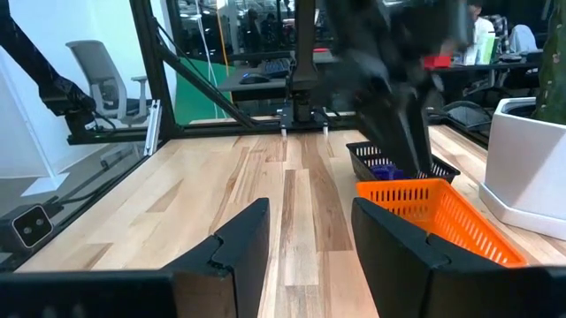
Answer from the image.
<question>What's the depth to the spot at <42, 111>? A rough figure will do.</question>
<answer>about 264 cm</answer>
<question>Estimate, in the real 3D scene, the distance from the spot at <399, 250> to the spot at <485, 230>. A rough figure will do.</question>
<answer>about 26 cm</answer>
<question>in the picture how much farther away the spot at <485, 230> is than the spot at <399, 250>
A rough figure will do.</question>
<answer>about 20 cm</answer>
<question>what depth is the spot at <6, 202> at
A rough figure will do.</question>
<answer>about 240 cm</answer>
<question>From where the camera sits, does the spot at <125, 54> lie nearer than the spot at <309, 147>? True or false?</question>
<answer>false</answer>
